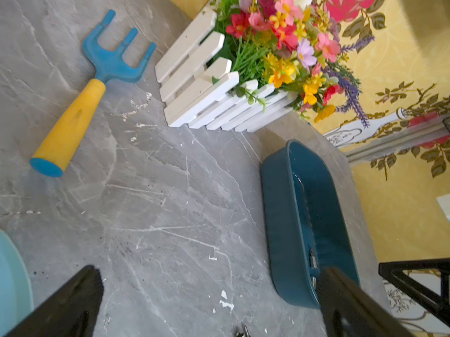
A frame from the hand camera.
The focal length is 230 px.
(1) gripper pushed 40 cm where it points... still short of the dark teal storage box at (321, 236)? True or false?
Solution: False.
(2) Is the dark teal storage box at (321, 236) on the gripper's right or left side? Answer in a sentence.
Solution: To center on the dark teal storage box at (321, 236), the arm must translate right.
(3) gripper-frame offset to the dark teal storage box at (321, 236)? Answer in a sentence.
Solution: The fingertips will meet the dark teal storage box at (321, 236) after a gripper-frame move of 21.6 cm right, 24.8 cm down and 25.6 cm forward.
